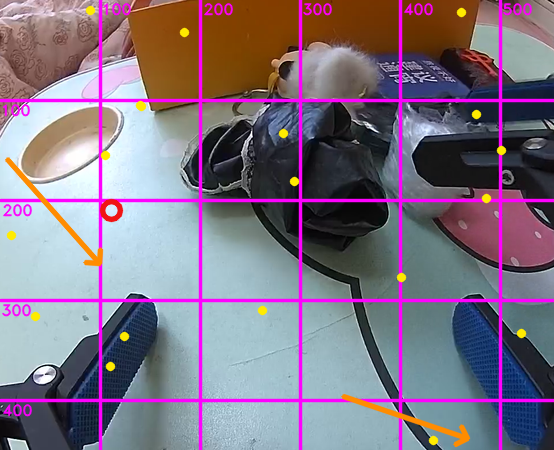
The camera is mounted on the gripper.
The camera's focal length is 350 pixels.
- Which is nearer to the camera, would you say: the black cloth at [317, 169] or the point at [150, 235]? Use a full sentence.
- Of the black cloth at [317, 169] and the point at [150, 235], the one in front from the camera's view is the black cloth at [317, 169].
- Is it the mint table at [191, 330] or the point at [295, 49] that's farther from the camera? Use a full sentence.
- In this photo, of the mint table at [191, 330] and the point at [295, 49], the more distant one is the point at [295, 49].
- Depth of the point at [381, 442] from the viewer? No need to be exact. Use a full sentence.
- From the viewpoint of this photo, the point at [381, 442] is 9 cm away.
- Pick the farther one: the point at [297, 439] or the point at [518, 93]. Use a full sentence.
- Comparing the point at [297, 439] with the point at [518, 93], the object at greater depth is the point at [518, 93].
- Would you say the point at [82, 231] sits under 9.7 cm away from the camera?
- No.
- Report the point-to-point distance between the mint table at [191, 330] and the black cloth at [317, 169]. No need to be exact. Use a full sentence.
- Between the mint table at [191, 330] and the black cloth at [317, 169], the distance is 7 cm.
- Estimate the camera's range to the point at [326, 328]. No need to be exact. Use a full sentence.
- The point at [326, 328] has a depth from the camera of 11 cm.
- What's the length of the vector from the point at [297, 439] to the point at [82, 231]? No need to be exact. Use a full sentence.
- The 3D distance between the point at [297, 439] and the point at [82, 231] comes to 13 cm.
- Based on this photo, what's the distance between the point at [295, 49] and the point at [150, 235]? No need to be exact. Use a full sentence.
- The Euclidean distance from the point at [295, 49] to the point at [150, 235] measures 13 cm.
